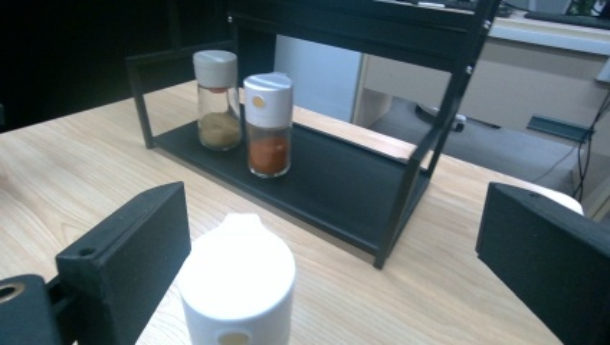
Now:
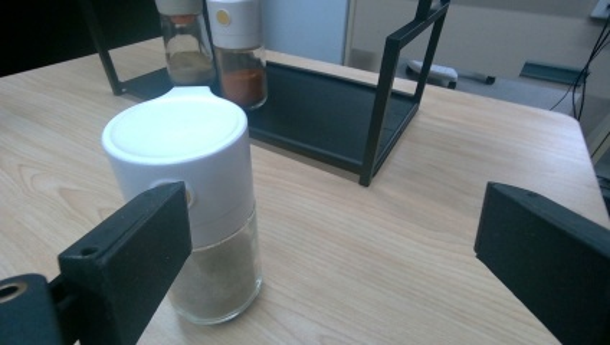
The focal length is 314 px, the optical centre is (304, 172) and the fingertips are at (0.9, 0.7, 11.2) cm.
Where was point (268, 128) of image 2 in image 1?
[292, 202]
